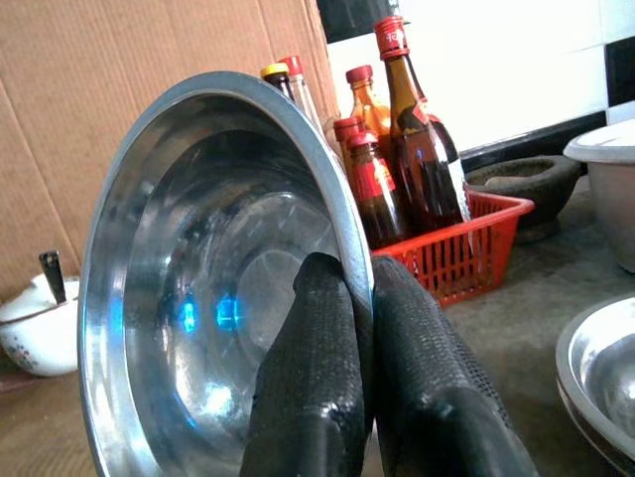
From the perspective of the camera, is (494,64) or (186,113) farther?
(494,64)

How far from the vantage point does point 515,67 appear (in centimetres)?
61.0

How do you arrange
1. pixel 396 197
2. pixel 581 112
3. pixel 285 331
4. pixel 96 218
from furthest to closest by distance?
pixel 581 112 → pixel 396 197 → pixel 96 218 → pixel 285 331

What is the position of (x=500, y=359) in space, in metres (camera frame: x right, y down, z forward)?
(0.138, 0.094, 0.299)

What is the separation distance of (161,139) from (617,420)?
242 millimetres

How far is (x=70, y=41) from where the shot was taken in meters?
0.489

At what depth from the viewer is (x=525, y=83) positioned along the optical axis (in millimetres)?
617

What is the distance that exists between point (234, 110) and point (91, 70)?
0.482 meters

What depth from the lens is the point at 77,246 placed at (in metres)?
0.547

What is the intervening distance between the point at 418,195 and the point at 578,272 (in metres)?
0.182

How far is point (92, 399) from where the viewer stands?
16.2cm

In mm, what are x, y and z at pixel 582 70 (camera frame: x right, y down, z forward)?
(416, -254, 621)

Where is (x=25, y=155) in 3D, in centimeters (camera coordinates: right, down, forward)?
(-37.3, -10.0, 51.4)

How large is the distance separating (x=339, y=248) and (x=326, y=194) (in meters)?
0.013

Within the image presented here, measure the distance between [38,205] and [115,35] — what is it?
0.793ft

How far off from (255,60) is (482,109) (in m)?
0.351

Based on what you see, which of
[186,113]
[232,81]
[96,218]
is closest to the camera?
[232,81]

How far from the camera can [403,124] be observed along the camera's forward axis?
1.255 ft

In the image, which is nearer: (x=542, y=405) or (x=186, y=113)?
(x=186, y=113)

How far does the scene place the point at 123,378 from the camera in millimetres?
172

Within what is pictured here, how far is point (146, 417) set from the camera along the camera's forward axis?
16.7 centimetres

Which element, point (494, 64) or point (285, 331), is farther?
point (494, 64)

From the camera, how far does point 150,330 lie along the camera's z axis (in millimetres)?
179
